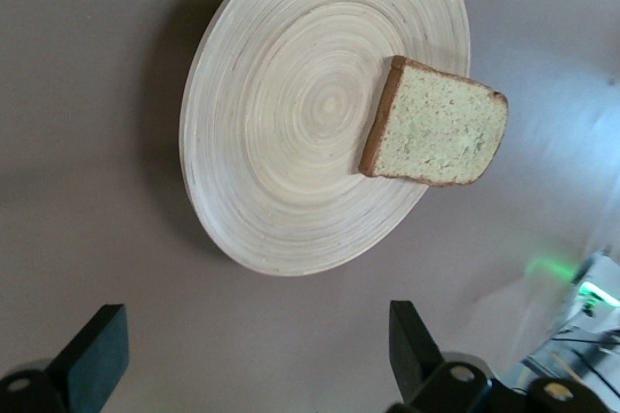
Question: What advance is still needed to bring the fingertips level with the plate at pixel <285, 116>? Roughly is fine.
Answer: 8 in

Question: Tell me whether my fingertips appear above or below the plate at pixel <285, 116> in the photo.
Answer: below

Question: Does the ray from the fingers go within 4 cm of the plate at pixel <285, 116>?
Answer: no

